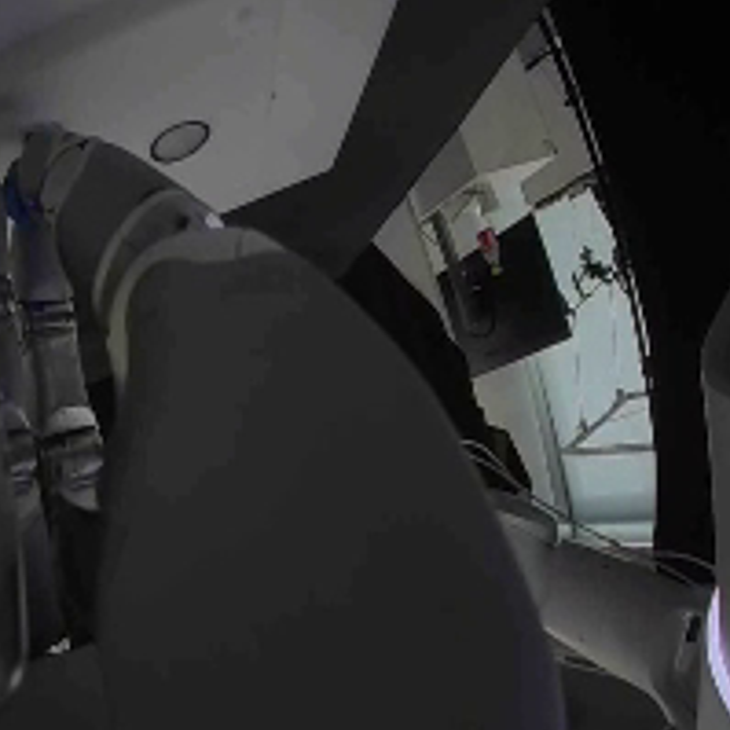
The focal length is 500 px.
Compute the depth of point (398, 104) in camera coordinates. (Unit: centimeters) About 24 cm
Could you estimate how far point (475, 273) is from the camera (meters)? About 1.92 m
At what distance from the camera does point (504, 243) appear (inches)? About 71 in
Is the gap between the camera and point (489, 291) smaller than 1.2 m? No
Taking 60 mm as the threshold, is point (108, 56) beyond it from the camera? Yes
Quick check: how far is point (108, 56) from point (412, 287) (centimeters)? About 161 cm
